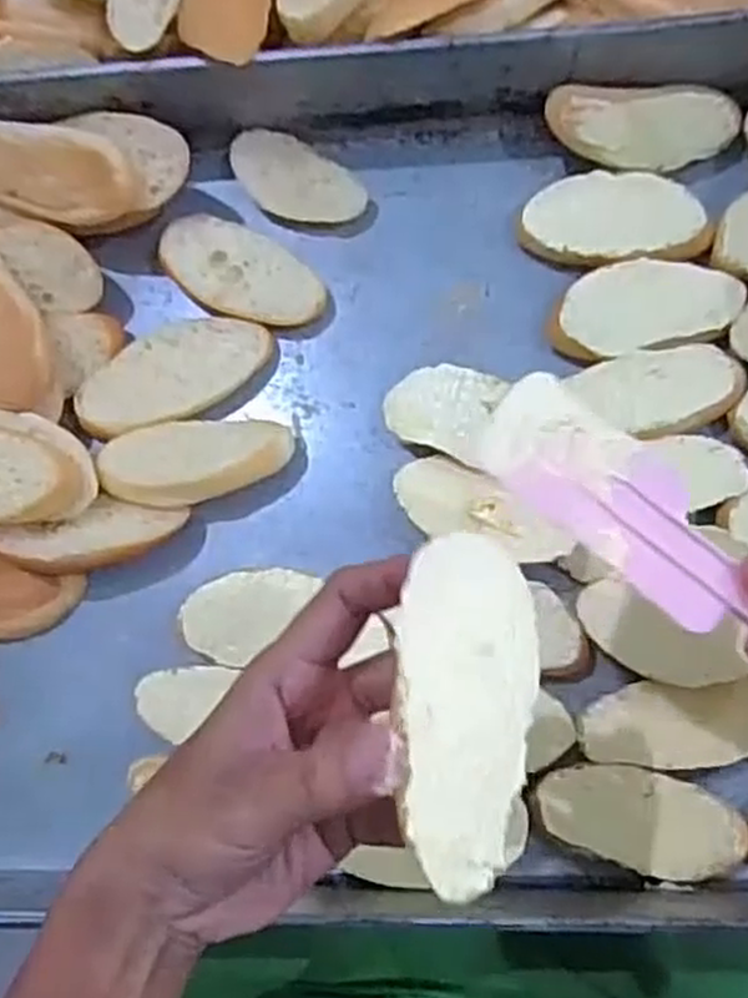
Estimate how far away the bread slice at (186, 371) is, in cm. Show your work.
Endpoints: (77, 420), (268, 331)
Physical span ≈ 10.0 cm
Span in the image = √((268 - 77)² + (420 - 331)²) = 211 px
Focal length ≈ 930 px
Distance = focal length × physical span / span in the image = 930 × 10.0 / 211 = 44.1 cm
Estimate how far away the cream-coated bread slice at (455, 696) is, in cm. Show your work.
Endpoints: (460, 533), (476, 899)
Physical span ≈ 9.8 cm
Span in the image = √((476 - 460)² + (899 - 533)²) = 366 px
Distance = focal length × physical span / span in the image = 930 × 9.8 / 366 = 24.9 cm
